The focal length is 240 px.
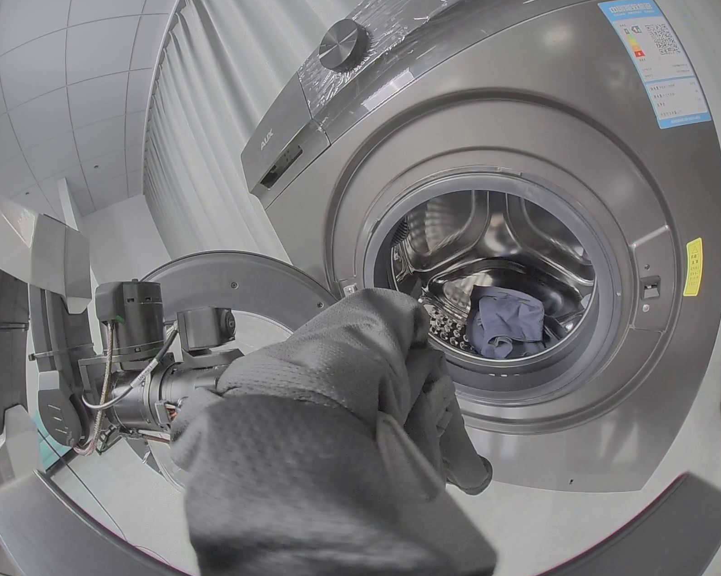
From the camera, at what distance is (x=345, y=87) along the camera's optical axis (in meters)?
0.202

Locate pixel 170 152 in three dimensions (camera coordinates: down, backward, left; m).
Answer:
(-1.319, -1.693, 1.834)

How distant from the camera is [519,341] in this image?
1.165 ft

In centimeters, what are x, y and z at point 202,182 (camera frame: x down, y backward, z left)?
(-80.9, -150.7, 120.5)

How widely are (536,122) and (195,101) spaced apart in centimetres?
197.6

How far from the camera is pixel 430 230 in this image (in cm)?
56.3

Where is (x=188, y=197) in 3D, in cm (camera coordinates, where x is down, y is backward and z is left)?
(-84.2, -179.8, 158.9)

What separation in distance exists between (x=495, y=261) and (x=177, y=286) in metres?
0.599

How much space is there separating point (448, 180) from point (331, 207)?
0.163m

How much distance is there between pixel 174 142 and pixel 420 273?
7.889 ft

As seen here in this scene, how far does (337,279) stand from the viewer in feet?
1.277

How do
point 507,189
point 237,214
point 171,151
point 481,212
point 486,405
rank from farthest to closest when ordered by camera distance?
1. point 171,151
2. point 237,214
3. point 481,212
4. point 486,405
5. point 507,189

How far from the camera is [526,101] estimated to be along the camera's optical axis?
0.135 m

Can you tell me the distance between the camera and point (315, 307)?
350 mm

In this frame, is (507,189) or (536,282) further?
(536,282)

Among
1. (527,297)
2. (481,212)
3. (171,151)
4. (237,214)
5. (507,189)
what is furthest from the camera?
(171,151)

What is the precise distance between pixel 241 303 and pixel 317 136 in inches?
9.63

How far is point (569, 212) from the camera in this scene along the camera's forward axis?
15.8cm

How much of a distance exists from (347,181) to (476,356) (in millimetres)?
353

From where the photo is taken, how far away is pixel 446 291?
618mm

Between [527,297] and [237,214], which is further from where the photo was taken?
[237,214]

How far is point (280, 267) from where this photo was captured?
33.4 centimetres

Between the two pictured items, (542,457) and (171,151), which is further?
(171,151)
